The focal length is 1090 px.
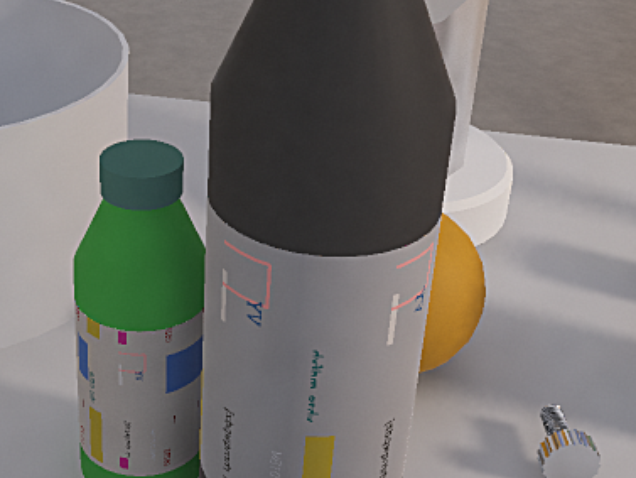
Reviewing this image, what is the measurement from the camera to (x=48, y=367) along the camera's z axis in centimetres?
50.4

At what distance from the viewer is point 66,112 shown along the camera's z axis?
47.6cm

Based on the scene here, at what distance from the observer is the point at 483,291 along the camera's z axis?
50.1 cm

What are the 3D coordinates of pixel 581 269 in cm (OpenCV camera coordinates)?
(14.4, 1.6, 61.4)

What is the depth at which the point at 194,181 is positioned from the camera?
0.667m

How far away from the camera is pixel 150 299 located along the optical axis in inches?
15.23

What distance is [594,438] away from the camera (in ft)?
1.623

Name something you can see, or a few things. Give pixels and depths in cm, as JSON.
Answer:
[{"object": "bolt", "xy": [565, 451], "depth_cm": 45.6}, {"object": "bottle", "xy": [324, 191], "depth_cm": 31.1}]

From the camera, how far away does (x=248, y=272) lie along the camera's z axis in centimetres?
33.4

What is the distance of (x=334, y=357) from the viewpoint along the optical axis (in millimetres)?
342
